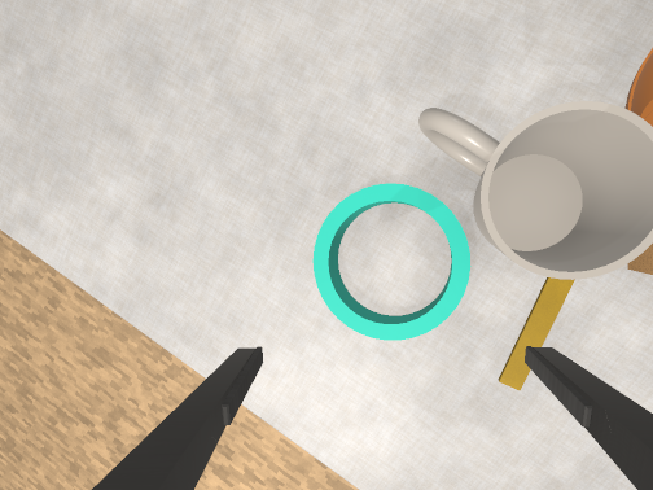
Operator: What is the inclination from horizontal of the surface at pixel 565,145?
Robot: Approximately 88 deg.
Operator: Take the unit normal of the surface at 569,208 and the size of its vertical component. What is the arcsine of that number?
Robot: Approximately 90 deg.
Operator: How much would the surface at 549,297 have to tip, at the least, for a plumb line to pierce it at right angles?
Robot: Approximately 1 deg.
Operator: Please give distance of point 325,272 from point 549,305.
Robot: Approximately 0.139 meters.
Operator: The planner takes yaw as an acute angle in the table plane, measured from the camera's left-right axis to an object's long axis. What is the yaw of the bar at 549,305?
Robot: Approximately 70 deg.
